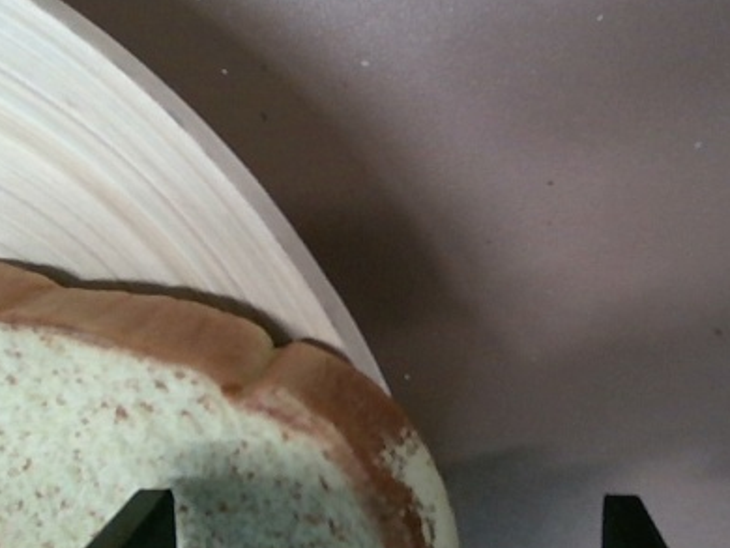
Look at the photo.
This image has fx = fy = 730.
To get the bread at (83,397) farther from the gripper, should someone slide it left or right in the camera image?
left
If the plate at (2,131) gets towed away from the middle of the image, which side goes last, left or right?
right
